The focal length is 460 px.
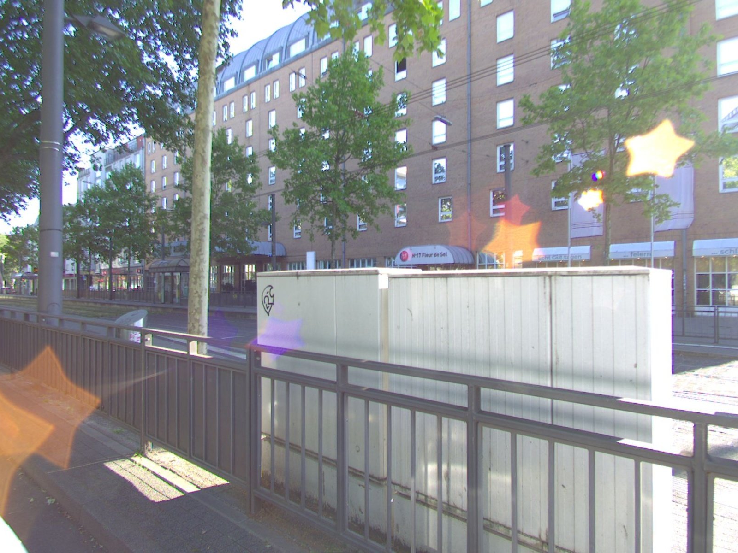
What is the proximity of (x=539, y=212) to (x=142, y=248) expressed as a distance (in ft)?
97.1

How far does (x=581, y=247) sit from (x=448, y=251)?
7423 mm

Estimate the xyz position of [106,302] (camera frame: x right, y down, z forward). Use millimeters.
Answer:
(-22681, 2219, 38271)

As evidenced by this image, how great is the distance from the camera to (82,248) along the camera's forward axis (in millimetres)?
42273

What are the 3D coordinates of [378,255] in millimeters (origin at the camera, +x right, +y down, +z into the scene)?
(720, -1654, 36408)

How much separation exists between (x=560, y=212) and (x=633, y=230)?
3882 millimetres

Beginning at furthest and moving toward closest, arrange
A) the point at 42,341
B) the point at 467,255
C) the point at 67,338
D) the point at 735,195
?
1. the point at 467,255
2. the point at 735,195
3. the point at 42,341
4. the point at 67,338

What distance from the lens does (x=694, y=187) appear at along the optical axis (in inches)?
784

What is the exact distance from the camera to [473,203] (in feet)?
103

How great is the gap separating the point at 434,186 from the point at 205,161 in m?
30.3

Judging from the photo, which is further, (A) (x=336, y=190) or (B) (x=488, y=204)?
(B) (x=488, y=204)

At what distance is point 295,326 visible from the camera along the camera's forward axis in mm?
18714

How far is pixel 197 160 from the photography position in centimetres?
410

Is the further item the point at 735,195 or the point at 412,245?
the point at 412,245

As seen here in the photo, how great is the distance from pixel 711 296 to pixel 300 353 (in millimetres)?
28040

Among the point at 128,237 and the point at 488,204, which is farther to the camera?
the point at 128,237

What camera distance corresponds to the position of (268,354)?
1086cm

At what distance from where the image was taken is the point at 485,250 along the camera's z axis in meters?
30.8

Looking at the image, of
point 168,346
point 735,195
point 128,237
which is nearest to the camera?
point 168,346

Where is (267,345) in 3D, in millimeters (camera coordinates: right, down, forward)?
(-2723, 1797, 12142)

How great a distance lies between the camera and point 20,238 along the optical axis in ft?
211

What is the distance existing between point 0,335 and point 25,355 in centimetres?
136

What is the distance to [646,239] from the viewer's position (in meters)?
25.1
